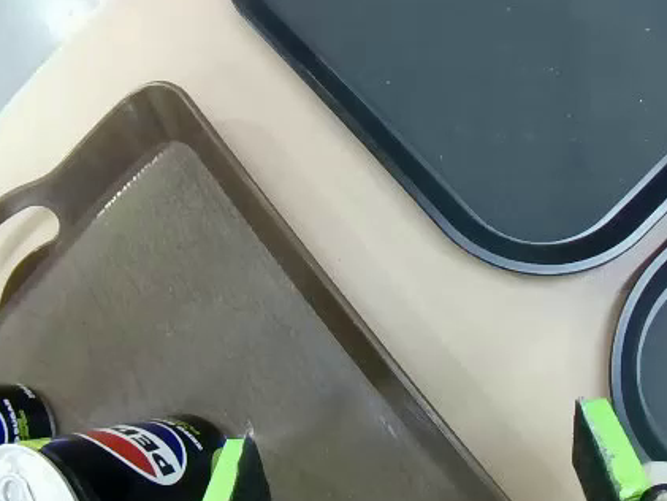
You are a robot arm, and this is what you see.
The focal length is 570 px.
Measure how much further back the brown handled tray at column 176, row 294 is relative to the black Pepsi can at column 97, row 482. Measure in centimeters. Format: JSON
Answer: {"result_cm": 11.2}
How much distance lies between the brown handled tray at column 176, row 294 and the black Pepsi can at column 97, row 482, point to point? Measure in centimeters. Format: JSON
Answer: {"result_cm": 12.3}
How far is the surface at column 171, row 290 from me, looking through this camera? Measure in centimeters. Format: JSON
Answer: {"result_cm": 27.1}
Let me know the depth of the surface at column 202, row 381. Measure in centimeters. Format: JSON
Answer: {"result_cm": 26.1}
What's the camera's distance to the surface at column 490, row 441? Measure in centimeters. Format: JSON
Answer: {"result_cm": 22.7}
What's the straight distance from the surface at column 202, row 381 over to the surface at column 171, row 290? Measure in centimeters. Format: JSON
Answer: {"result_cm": 4.6}
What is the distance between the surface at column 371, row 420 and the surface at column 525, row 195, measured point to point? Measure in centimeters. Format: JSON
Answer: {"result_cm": 11.7}
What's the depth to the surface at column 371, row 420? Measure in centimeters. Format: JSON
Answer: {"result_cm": 23.9}
